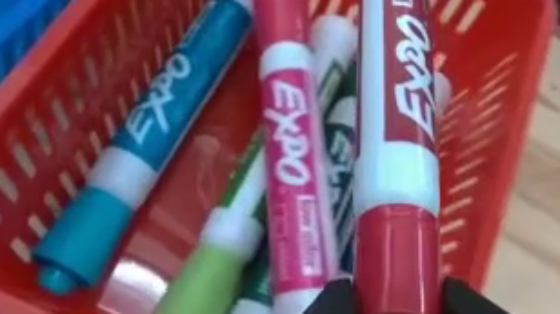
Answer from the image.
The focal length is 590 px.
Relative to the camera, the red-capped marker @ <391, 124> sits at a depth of 11.5 centimetres.
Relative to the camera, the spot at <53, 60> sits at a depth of 13.7 centimetres.
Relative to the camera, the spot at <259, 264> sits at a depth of 16.7 centimetres.
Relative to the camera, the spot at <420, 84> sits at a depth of 12.2 centimetres.
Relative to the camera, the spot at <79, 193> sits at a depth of 16.7 centimetres.
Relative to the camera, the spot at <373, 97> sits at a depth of 12.1 centimetres.
